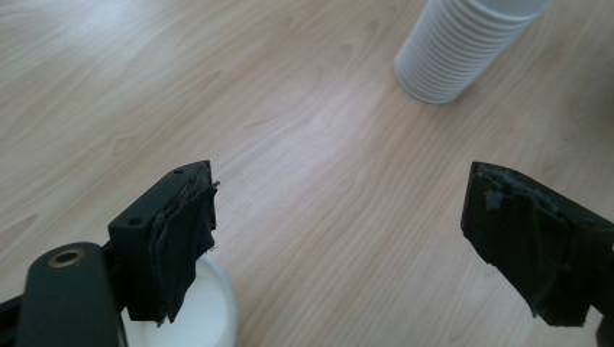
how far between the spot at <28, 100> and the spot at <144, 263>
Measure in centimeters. around 26.9 cm
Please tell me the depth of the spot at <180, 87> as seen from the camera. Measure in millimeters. around 270 mm
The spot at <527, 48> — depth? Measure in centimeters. around 35.4 cm
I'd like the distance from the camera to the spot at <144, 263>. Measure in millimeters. around 67 mm
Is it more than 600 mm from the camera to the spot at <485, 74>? no
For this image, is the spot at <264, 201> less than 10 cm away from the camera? no
